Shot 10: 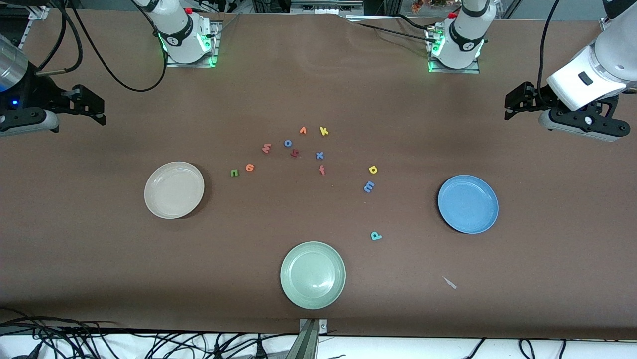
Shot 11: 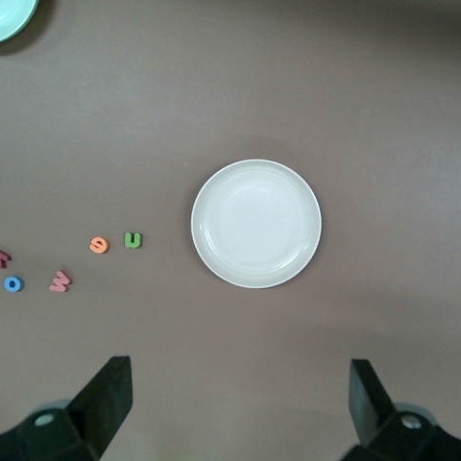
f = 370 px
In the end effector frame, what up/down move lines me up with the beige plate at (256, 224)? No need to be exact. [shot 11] Should be 23 mm up.
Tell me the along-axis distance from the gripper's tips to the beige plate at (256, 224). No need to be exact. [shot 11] 428 mm.
